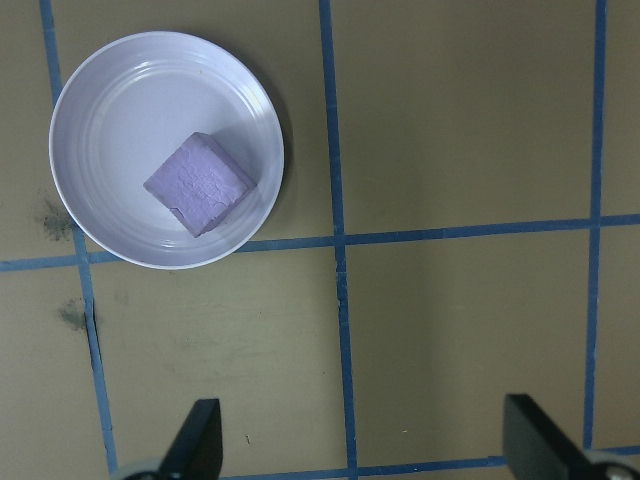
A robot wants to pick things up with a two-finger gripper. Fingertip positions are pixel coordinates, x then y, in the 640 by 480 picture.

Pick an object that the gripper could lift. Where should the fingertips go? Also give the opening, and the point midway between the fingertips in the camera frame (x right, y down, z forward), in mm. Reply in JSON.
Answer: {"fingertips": [[173, 218], [241, 149]], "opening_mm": 82, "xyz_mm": [-99, -44, 386]}

